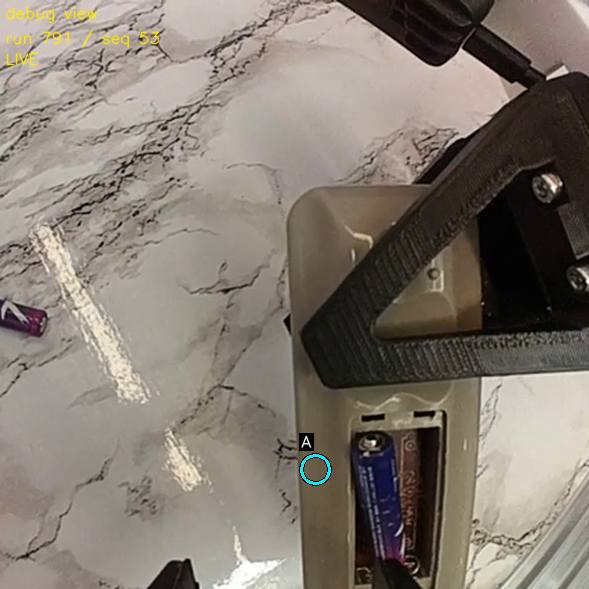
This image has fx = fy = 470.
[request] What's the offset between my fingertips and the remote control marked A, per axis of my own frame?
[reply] 8 millimeters right, 11 millimeters up, 26 millimeters forward
